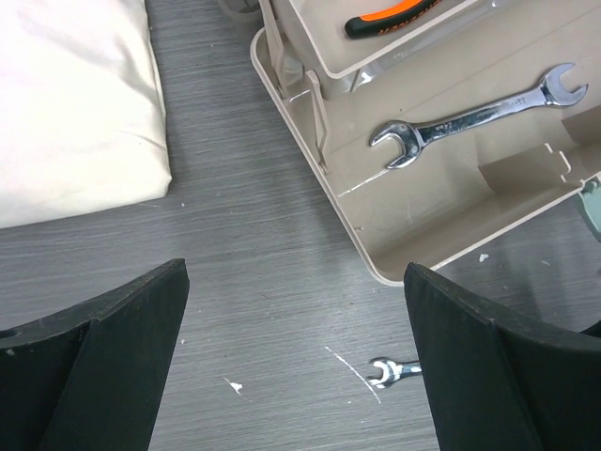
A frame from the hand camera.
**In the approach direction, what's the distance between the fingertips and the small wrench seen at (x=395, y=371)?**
Approx. 0.04 meters.

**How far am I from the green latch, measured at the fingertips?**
About 0.26 meters straight-line.

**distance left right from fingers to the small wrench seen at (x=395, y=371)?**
Maybe 0.10 meters right.

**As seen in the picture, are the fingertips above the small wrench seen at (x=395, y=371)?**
Yes.

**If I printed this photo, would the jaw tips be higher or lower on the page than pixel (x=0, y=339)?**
In the photo, the jaw tips appear higher than pixel (x=0, y=339).

